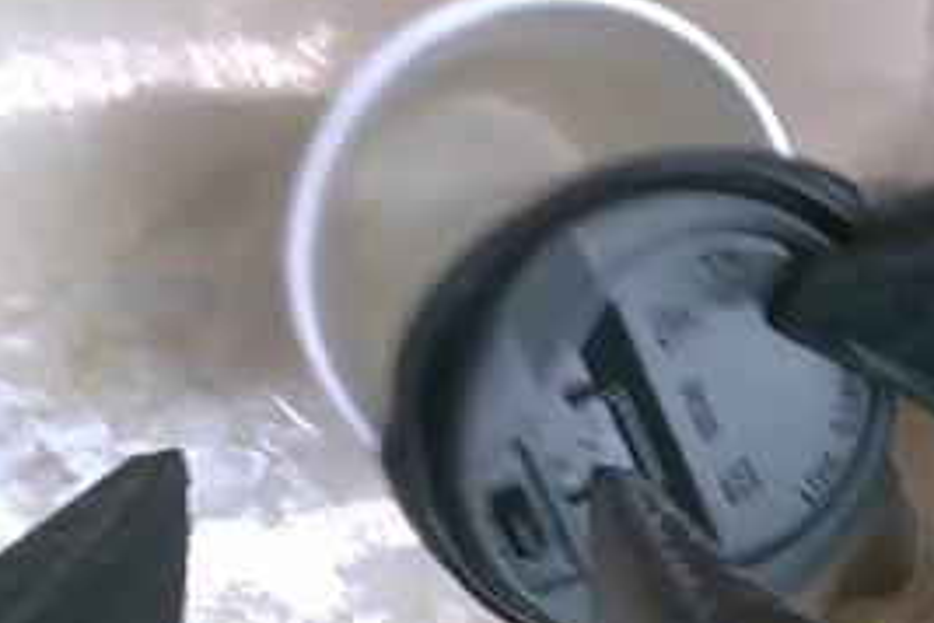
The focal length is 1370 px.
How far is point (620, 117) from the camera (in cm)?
25.1
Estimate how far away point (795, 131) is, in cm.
39.8
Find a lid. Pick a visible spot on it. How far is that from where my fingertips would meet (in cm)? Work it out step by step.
Where the fingertips would meet: pixel (384, 492), depth ~ 14.8 cm
Lid: pixel (596, 341), depth ~ 22.0 cm
Forward = object depth - fingertip depth = 22.0 - 14.8 = 7.2 cm
Right of the fingertips ~ 3.0 cm
Down from the fingertips ~ -1.2 cm
Distance = sqrt(forward**2 + right**2 + down**2) = sqrt(7.2**2 + 3.0**2 + (-1.2)**2) = 7.9 cm
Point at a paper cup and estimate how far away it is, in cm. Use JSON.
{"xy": [512, 89], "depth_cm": 25.0}
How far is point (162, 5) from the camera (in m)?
0.310
